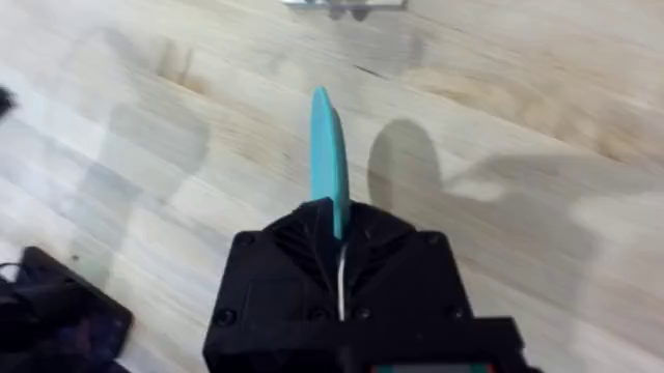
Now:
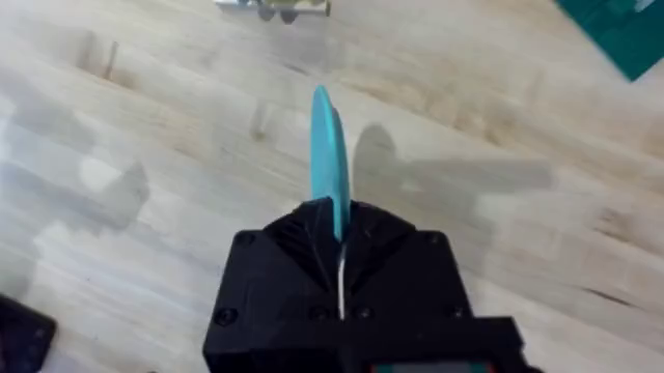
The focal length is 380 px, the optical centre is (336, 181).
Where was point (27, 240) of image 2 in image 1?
[111, 236]
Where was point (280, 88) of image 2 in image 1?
[348, 91]
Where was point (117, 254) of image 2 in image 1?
[185, 256]
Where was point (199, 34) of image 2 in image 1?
[268, 36]
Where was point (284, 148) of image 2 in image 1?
[350, 157]
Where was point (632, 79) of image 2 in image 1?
out of view
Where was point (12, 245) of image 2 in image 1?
[100, 239]
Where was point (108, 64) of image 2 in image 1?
[183, 71]
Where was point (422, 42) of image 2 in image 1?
[517, 35]
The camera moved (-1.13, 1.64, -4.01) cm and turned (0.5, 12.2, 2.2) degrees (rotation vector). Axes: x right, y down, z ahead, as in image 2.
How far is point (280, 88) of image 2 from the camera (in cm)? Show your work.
In image 1: (348, 91)
Lens distortion: small
Without the rotation = (348, 91) rotated by (-0.5, -12.2, -2.2) degrees = (263, 94)
Shift in x = 263 - 280 = -17 px
Pixels from centre = 263 - 336 = -73 px
Depth = (focal length · move right - pixels from centre · move ahead) / shift = (380 · (-1.13) - (-73) · (-4.01)) / (-17) = (-429.4 - 292.73) / (-17) = -722.13 / (-17) = 42.5 cm
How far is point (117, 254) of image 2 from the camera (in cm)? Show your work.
In image 1: (185, 256)
Lens distortion: small
Without the rotation = (185, 256) rotated by (-0.5, -12.2, -2.2) degrees = (84, 277)
Shift in x = 84 - 117 = -33 px
Pixels from centre = 84 - 336 = -252 px
Depth = (focal length · move right - pixels from centre · move ahead) / shift = (380 · (-1.13) - (-252) · (-4.01)) / (-33) = (-429.4 - 1010.52) / (-33) = -1439.92 / (-33) = 43.6 cm
